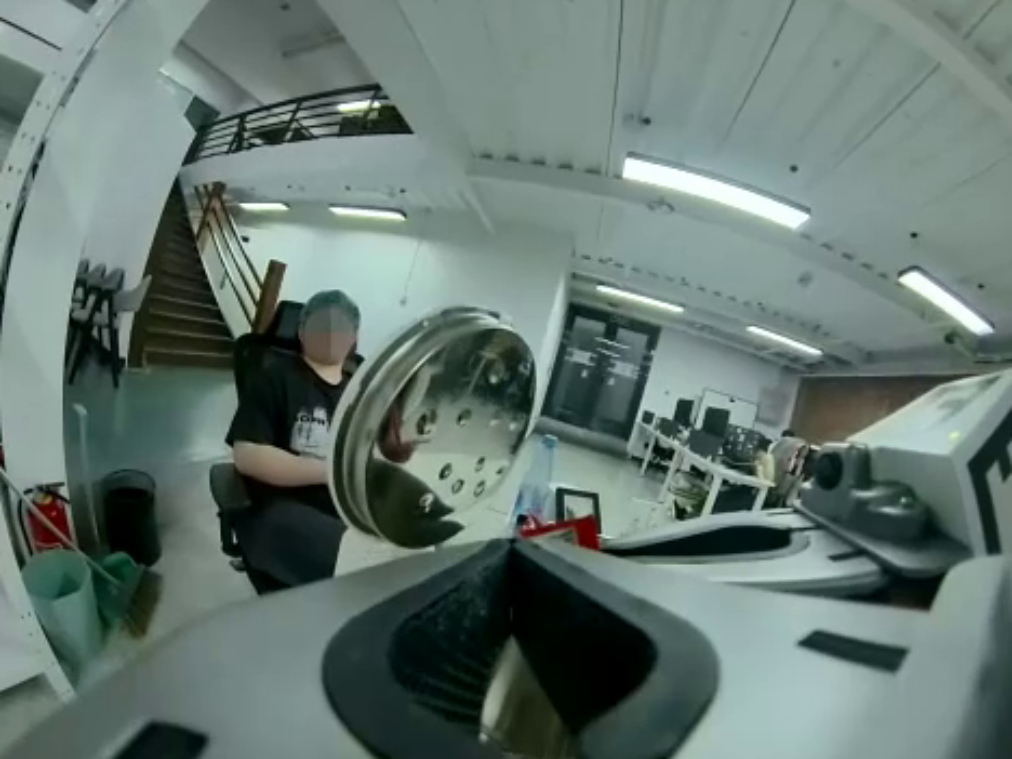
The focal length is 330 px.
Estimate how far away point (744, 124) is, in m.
1.365
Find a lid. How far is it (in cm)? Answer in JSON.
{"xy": [433, 420], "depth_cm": 13.0}
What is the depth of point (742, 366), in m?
4.516
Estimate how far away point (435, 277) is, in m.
4.005
